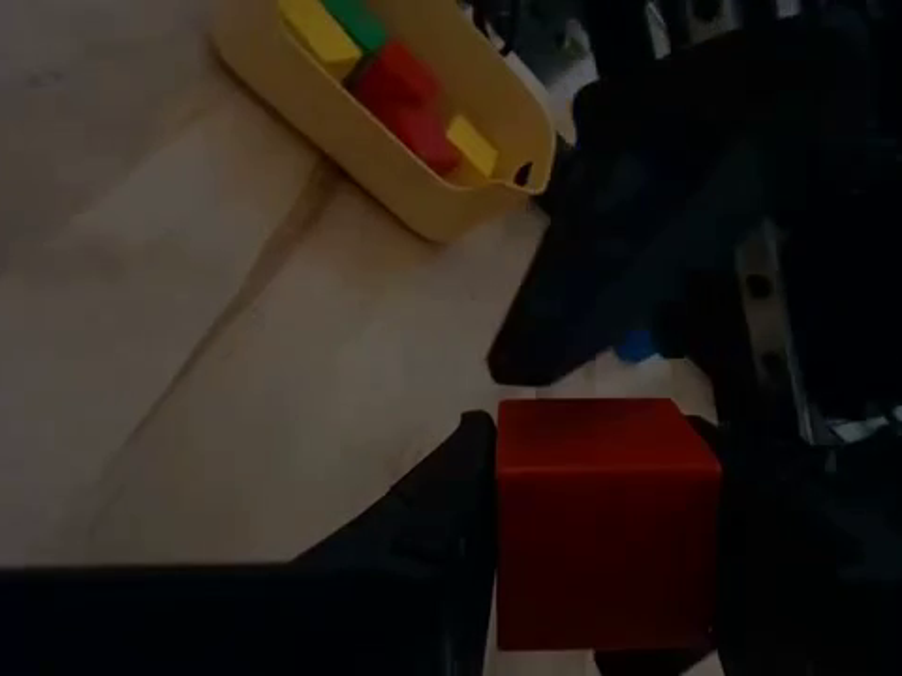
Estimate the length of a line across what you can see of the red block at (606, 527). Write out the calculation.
True size ~ 3.0 cm
Edge pixels: (498, 527), (716, 527)
Size in the image = 716 - 498 = 218 px
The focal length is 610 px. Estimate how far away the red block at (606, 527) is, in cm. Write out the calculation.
Distance from the camera = focal length * true size / size in the image = 610 * 3.0 / 218 = 8.4 cm
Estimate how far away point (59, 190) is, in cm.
17.5
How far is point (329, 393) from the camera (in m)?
0.213
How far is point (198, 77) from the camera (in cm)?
23.7
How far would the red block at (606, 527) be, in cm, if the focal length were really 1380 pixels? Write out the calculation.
Distance from the camera = focal length * true size / size in the image = 1380 * 3.0 / 218 = 19.0 cm
